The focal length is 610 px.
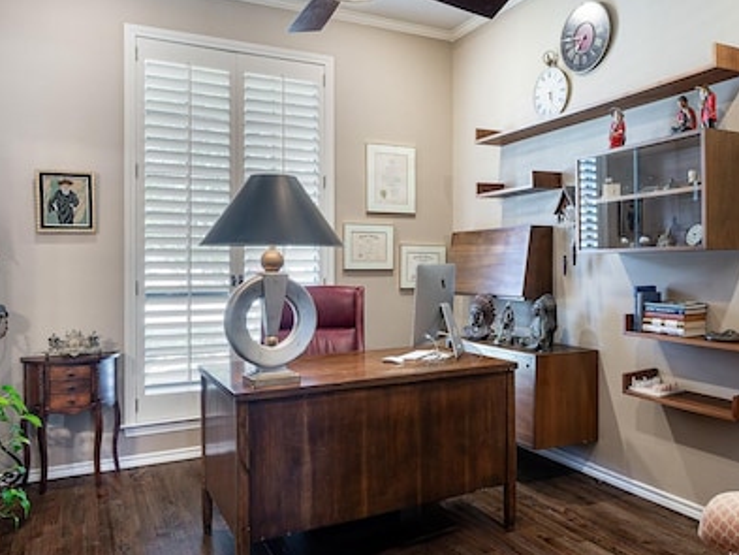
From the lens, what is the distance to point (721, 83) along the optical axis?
2862 millimetres

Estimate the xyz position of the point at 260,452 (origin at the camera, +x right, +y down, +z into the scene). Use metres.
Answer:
(-0.42, 0.68, 2.37)

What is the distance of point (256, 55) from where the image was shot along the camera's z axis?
4386 millimetres

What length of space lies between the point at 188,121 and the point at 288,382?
243 centimetres

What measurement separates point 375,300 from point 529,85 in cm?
191

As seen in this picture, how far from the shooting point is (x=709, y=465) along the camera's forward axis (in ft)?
9.46

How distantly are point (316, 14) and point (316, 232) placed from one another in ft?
3.95

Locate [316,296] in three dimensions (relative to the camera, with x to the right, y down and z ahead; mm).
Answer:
(-282, 107, 3390)

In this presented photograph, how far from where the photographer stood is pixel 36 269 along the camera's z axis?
3839 millimetres

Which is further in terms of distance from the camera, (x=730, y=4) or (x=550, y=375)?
(x=550, y=375)

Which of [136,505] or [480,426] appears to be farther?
[136,505]

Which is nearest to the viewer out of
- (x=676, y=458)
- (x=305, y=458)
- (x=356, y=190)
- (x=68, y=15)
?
(x=305, y=458)

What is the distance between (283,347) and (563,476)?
216 cm

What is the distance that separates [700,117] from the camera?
2818mm

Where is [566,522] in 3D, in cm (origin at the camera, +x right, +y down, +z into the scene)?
(100, 123, 297)

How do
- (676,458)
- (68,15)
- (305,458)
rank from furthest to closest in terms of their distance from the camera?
(68,15), (676,458), (305,458)

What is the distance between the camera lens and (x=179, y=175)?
4.14m

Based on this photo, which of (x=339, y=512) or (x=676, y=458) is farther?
(x=676, y=458)

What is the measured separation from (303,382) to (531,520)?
4.76 ft

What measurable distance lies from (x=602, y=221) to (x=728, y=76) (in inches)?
36.1

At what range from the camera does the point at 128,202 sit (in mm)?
4027

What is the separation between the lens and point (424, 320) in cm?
304

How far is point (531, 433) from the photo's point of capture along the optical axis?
11.2 feet
